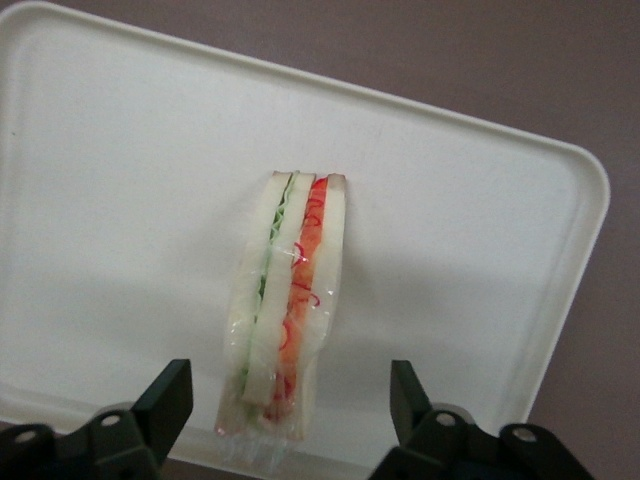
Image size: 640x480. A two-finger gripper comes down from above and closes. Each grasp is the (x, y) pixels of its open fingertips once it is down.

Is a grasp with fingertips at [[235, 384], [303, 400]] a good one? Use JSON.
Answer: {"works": false, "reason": "too_narrow"}

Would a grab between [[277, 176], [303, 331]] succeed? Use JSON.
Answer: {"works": false, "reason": "finger_hits_object"}

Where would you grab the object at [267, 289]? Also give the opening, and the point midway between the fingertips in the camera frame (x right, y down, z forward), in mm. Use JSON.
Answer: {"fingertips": [[207, 323], [354, 333]], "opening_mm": 72, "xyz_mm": [-20, 41, 191]}

